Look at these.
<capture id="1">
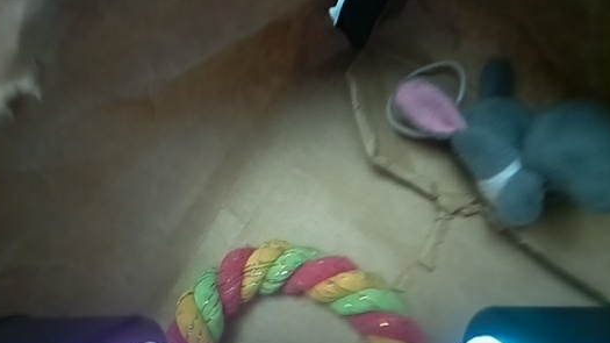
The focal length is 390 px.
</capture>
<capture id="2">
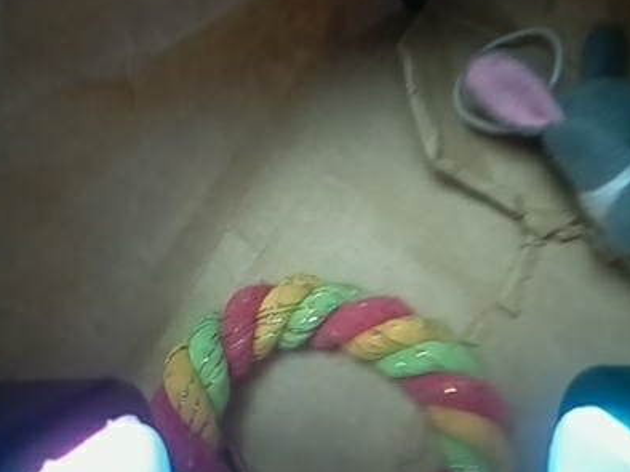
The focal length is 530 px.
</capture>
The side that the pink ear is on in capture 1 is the right.
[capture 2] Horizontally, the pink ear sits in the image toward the right.
